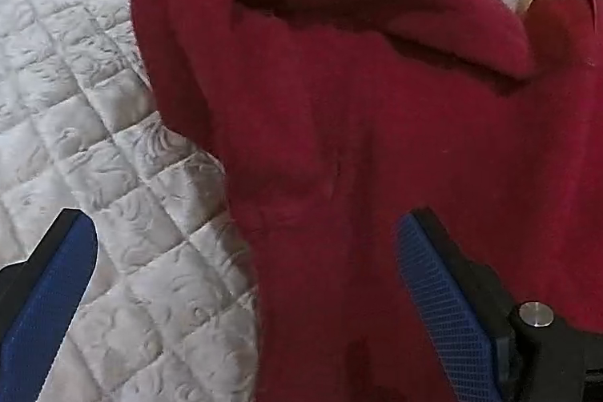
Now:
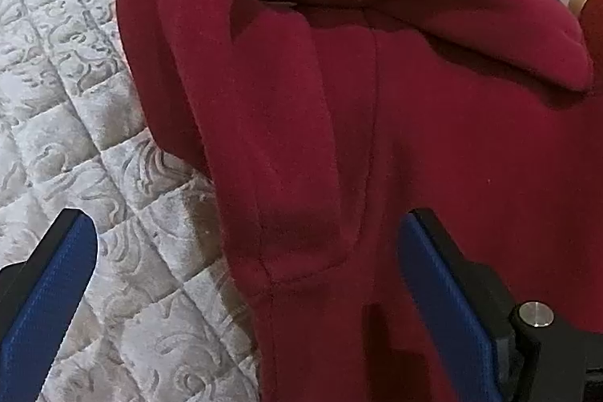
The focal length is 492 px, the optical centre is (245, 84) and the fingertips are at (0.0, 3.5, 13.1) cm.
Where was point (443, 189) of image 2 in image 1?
[405, 164]
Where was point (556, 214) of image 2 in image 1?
[499, 180]
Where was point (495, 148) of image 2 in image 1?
[446, 127]
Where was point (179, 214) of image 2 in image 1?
[183, 180]
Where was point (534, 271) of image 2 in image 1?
[484, 231]
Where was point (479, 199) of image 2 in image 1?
[432, 169]
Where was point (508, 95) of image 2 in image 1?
[459, 84]
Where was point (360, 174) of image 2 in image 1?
[334, 150]
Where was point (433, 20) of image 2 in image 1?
[393, 22]
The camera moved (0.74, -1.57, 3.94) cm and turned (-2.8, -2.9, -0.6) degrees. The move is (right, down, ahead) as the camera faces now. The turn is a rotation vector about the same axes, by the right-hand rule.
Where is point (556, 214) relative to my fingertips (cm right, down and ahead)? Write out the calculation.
Same point in image 1: (499, 180)
Lens distortion: too large to triangulate
Depth ≈ 15.5 cm
Right of the camera ≈ 11.8 cm
Down from the camera ≈ 4.9 cm
Offset = (right, down, depth) − fingertips = (11.8, 4.9, 15.5) − (0.0, 3.5, 13.1) = (11.8, 1.4, 2.4) cm
Is that point where the fingertips would close? no
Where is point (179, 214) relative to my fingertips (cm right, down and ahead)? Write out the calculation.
Same point in image 1: (183, 180)
Lens distortion: small
Corrected for the turn = (183, 180) rotated by (2.8, 2.9, 0.6) degrees = (208, 154)
Disparity in y = 154 − 214 = -60 px
Pixels from centre = 154 − 84 = 70 px
Depth = (focal length × move down − pixels from centre × move ahead) ÷ disparity = (492 × (-1.57) − 70 × 3.94) ÷ (-60) = (-772.44 − 275.8) ÷ (-60) = -1048.24 ÷ (-60) = 17.5 cm
Right of the camera ≈ -2.4 cm
Down from the camera ≈ 4.8 cm
Offset = (right, down, depth) − fingertips = (-2.4, 4.8, 17.5) − (0.0, 3.5, 13.1) = (-2.4, 1.3, 4.4) cm
Is that point where the fingertips would close? no
